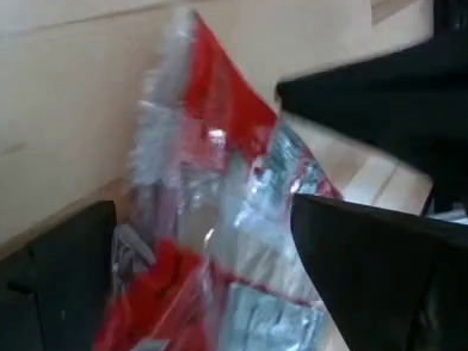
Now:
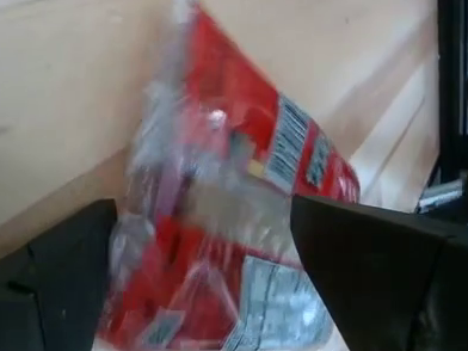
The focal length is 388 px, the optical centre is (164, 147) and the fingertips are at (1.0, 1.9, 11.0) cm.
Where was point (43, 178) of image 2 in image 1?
[51, 196]
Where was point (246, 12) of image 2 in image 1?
[248, 42]
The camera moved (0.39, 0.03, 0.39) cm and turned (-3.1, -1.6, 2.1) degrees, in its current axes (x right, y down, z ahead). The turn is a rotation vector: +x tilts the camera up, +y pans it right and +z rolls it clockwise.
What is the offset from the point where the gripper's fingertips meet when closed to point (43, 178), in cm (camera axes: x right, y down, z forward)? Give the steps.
Same point in image 1: (51, 196)
Lens distortion: small
Corrected for the turn = (51, 196) rotated by (3.1, 1.6, -2.1) degrees = (65, 178)
Shift in x = 65 − 43 = 22 px
Pixels from centre = 65 − 164 = -99 px
Depth = (focal length × move right − pixels from centre × move ahead) ÷ shift = (388 × 0.39 − (-99) × 0.39) ÷ 22 = (151.32 − (-38.61)) ÷ 22 = 189.93 ÷ 22 = 8.6 cm
Right of the camera = (x − centre x) × depth ÷ focal length = (43 − 164) × 8.6 ÷ 388 = -2.7 cm
Down from the camera = (y − centre y) × depth ÷ focal length = (178 − 147) × 8.6 ÷ 388 = 0.7 cm
From the fingertips = (right, down, depth) − fingertips = (-2.7, 0.7, 8.6) − (1.0, 1.9, 11.0) = (-3.7, -1.2, -2.4) cm
Is that point where the fingertips would close? no
